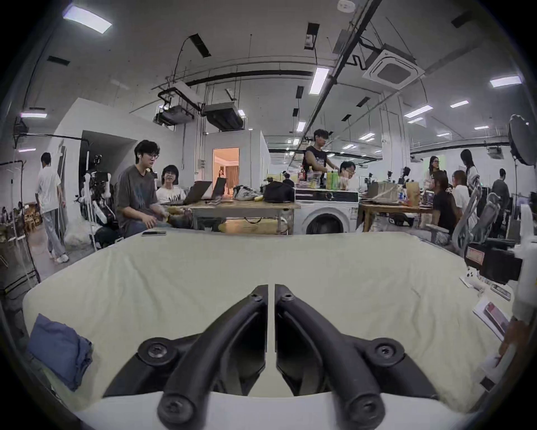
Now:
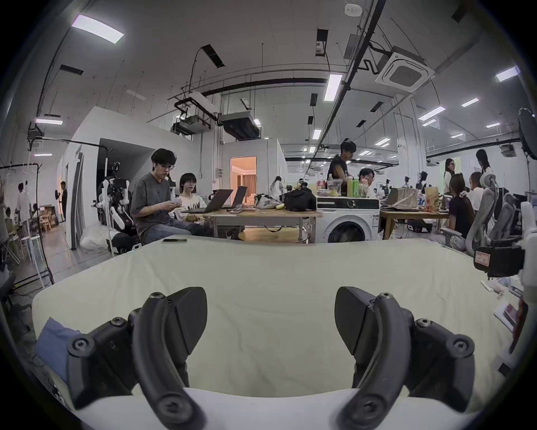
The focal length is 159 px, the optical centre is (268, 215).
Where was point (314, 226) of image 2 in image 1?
[293, 218]
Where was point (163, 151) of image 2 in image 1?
[147, 143]
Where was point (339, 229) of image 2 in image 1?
[318, 221]
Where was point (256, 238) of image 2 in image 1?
[236, 230]
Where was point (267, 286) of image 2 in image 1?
[239, 277]
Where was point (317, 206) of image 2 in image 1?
[295, 198]
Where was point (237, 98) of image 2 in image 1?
[221, 88]
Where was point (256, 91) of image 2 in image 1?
[241, 82]
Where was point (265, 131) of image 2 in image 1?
[249, 122]
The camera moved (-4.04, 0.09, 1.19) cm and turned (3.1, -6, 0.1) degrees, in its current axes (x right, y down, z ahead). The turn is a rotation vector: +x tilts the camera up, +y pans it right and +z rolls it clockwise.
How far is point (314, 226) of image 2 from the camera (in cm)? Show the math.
Match in image 1: (293, 218)
Lens distortion: small
Without the rotation = (293, 218) rotated by (-3.1, 6, -0.1) degrees = (311, 227)
Parallax in x = 311 - 314 = -3 px, too small to triangulate
Estimated depth ~ 129.3 cm
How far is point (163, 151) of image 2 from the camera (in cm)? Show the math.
Match in image 1: (147, 143)
Lens distortion: too large to triangulate
Estimated depth ~ 116.5 cm
